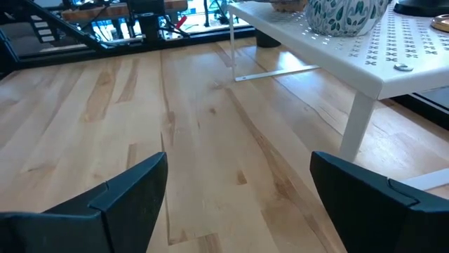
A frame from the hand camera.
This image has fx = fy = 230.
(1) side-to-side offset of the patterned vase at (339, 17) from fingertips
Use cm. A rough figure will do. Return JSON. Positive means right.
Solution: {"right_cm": 8}
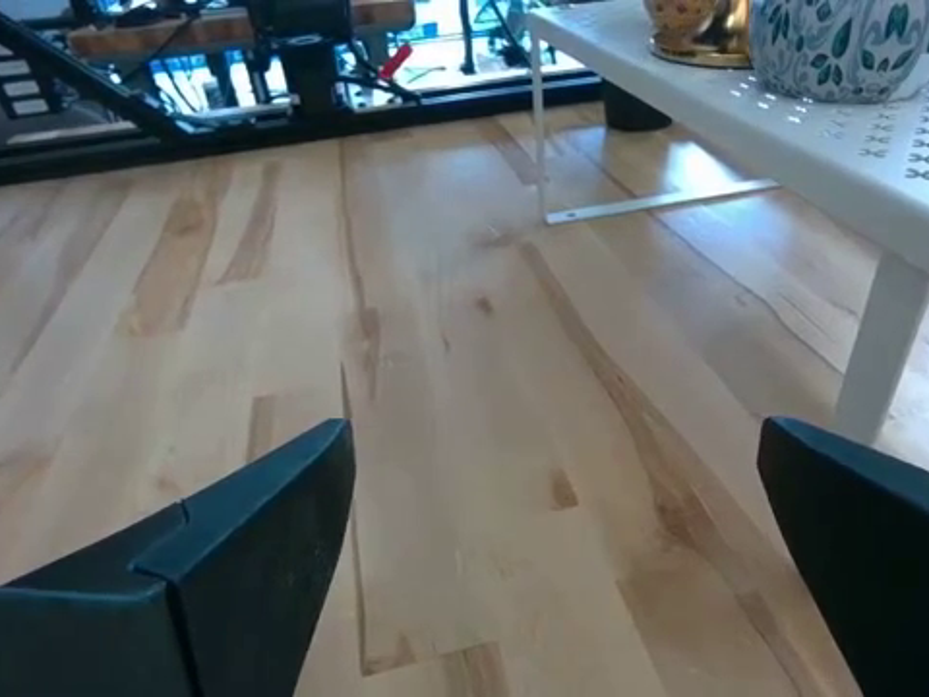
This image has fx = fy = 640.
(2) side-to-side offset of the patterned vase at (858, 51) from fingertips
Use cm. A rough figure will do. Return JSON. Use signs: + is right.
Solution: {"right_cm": 9}
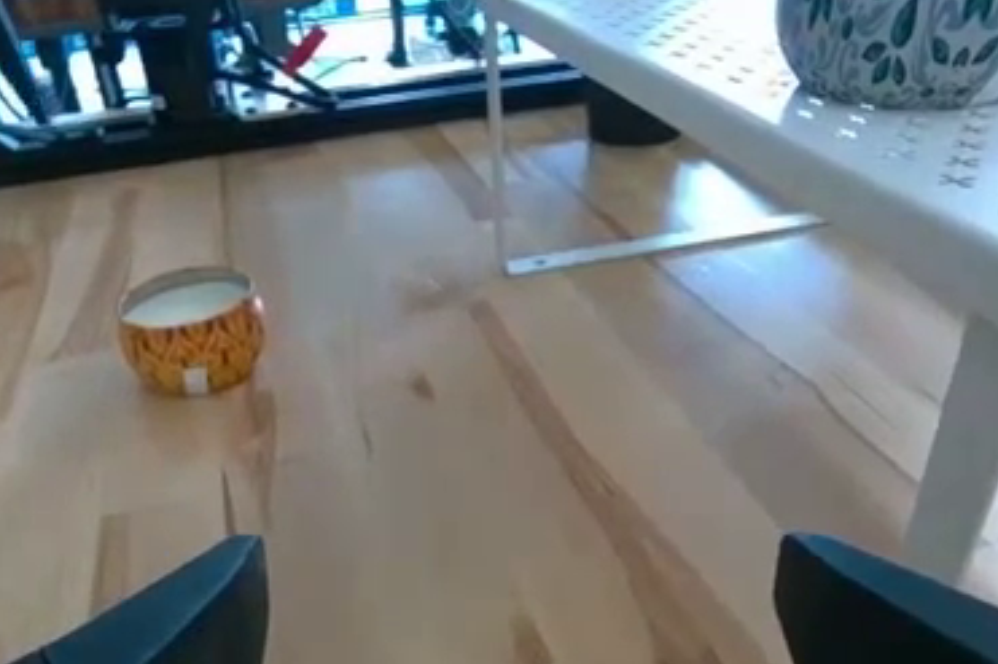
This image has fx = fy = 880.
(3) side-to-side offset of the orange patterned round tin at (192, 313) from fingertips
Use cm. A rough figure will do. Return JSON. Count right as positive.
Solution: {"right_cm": -13}
